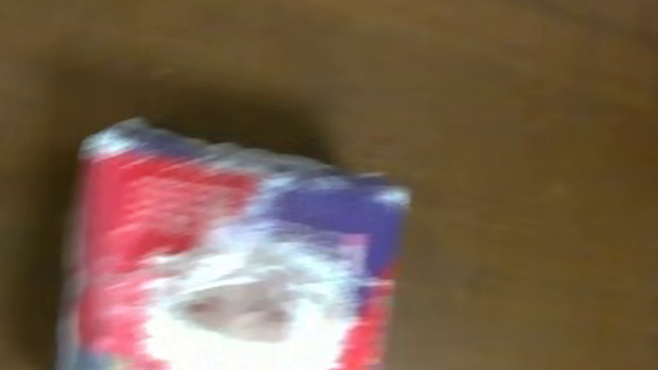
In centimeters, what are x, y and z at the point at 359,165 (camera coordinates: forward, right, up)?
(30.9, 1.5, 1.0)

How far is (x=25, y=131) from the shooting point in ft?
0.791

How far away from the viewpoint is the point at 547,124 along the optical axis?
1.190ft

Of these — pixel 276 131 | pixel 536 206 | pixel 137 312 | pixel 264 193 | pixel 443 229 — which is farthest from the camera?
pixel 536 206

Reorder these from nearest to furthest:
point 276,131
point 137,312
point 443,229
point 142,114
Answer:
point 137,312 < point 142,114 < point 276,131 < point 443,229

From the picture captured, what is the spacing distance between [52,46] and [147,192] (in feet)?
0.311

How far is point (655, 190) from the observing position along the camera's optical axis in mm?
400

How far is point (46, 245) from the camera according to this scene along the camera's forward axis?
0.797 feet

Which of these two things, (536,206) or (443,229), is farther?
(536,206)

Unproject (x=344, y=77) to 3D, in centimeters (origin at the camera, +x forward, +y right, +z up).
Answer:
(30.6, 0.7, 5.6)

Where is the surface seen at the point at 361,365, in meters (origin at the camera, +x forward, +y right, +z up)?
(0.242, 0.014, -0.077)

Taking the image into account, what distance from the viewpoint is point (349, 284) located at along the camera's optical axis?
0.777 ft

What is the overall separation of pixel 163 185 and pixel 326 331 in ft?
0.289

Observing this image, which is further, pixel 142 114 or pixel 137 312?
pixel 142 114

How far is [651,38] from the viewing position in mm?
400

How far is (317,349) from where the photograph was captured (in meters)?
0.230

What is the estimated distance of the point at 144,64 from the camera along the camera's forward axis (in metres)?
0.264

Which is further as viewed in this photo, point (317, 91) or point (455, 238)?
point (455, 238)

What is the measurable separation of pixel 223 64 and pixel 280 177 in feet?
0.276

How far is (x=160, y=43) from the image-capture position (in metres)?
0.267

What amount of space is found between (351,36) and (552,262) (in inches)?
7.29

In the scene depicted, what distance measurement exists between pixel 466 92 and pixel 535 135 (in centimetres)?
5.5

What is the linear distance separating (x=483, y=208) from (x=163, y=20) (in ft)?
0.667
